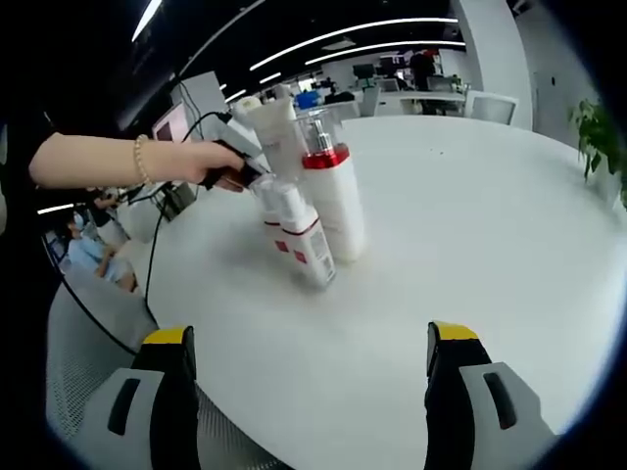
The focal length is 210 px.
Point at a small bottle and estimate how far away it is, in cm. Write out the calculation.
Location: (301, 225)
Endpoints: (288, 237), (320, 226)
Apparent span = √((320 − 288)² + (237 − 226)²) = 34 px
Real span ≈ 3.0 cm
Distance from the camera = focal length × real span / apparent span = 210 × 3.0 / 34 = 18.5 cm
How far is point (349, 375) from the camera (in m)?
0.143
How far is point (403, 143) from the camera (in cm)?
50.5
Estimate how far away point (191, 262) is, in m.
0.348
